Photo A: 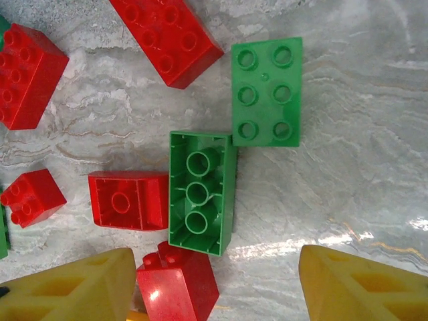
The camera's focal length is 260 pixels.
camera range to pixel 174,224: 147 mm.
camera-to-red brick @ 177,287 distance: 138 mm.
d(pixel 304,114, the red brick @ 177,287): 112 mm.
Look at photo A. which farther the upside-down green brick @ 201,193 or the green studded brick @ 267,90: The upside-down green brick.
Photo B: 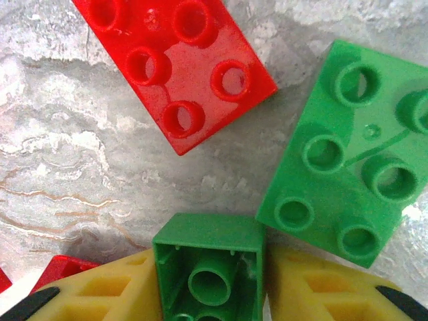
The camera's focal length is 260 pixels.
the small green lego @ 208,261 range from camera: 78 mm.
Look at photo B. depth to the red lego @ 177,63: 66 mm.
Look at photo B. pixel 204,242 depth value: 74 mm.
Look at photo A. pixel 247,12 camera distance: 134 mm.
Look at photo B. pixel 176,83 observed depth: 68 mm.
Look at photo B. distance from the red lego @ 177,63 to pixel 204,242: 49 mm.
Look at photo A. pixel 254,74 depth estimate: 120 mm.
